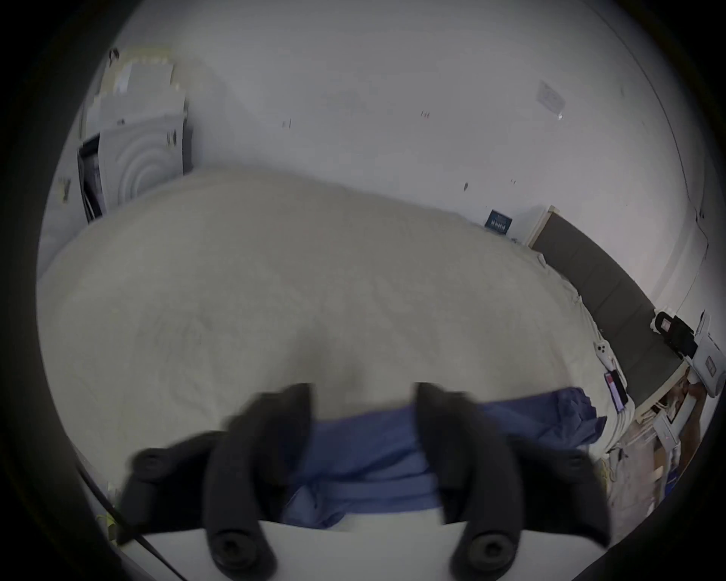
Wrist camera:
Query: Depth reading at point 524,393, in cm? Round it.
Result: 30 centimeters
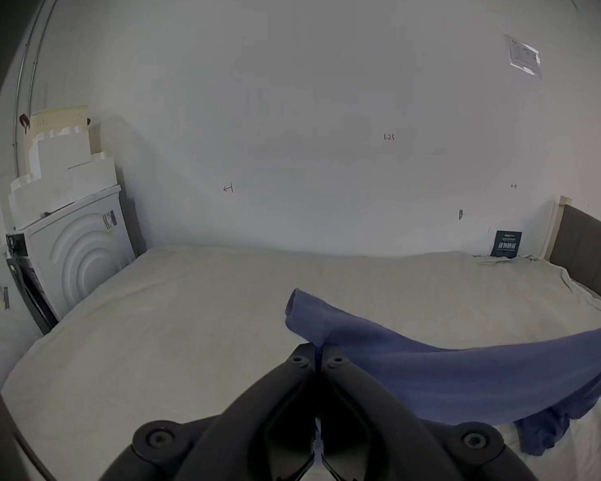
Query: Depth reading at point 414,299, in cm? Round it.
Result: 60 centimeters
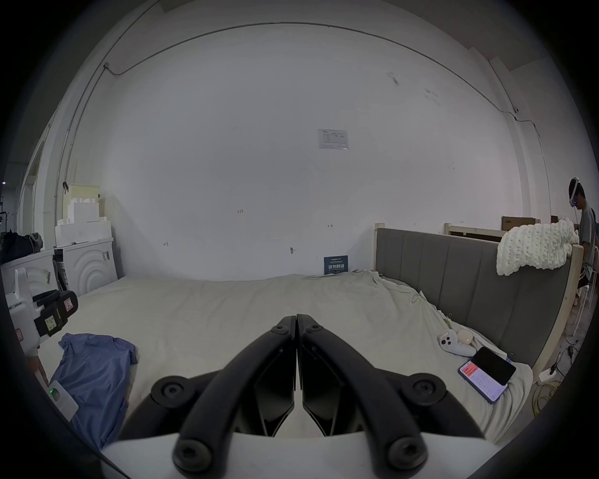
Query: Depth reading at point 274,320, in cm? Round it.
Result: 63 centimeters
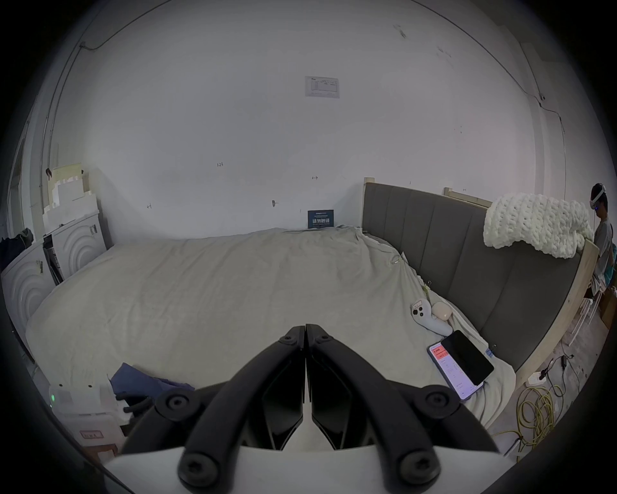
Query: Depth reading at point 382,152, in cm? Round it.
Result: 111 centimeters
